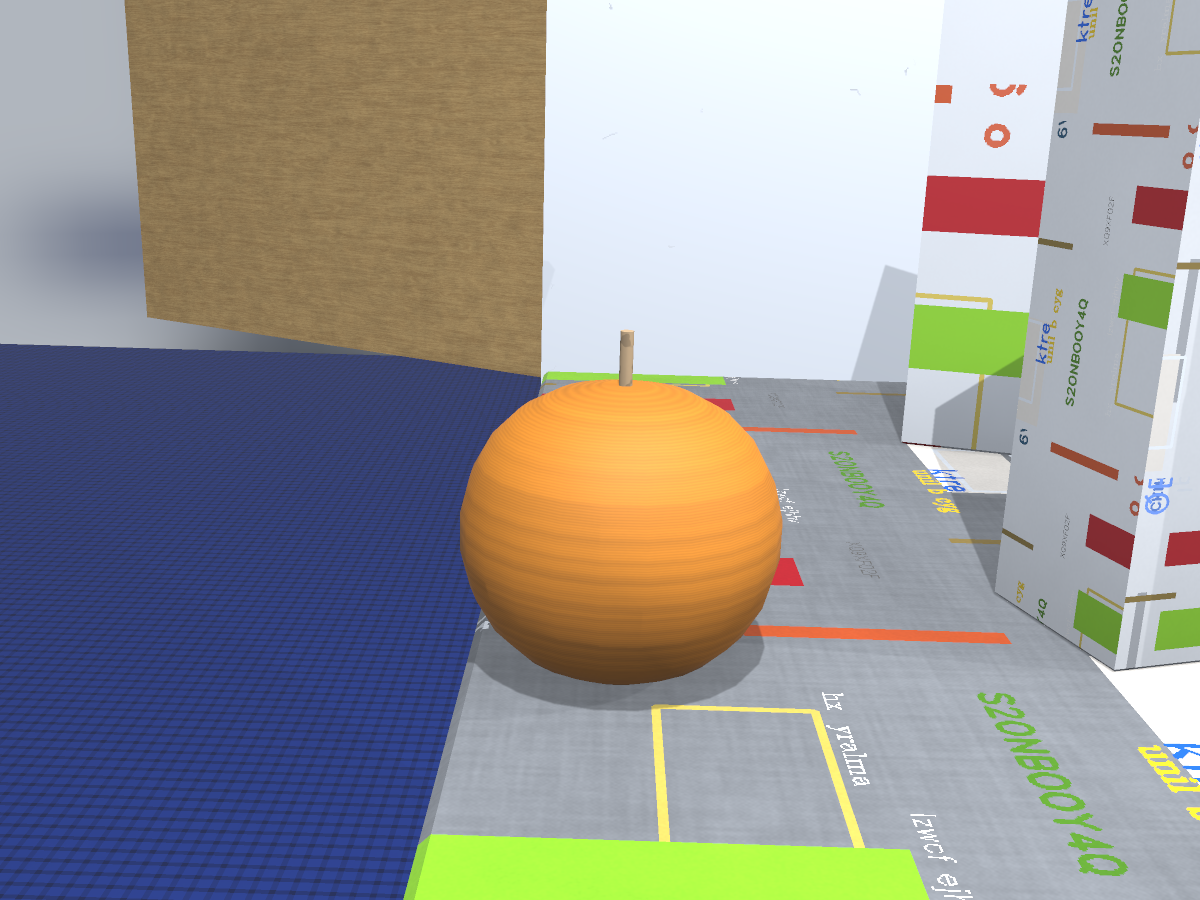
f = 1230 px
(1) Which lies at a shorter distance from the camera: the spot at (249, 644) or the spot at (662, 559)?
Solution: The spot at (662, 559).
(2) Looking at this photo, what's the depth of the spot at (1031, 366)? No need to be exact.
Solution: 10 inches.
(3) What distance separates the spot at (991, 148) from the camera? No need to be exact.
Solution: 15 inches.
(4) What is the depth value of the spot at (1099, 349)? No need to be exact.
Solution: 10 inches.
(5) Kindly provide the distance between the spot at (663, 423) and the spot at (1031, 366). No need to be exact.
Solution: 4 inches.
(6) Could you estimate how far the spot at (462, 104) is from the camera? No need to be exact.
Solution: 171 inches.
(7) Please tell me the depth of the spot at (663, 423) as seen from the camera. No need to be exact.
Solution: 8 inches.
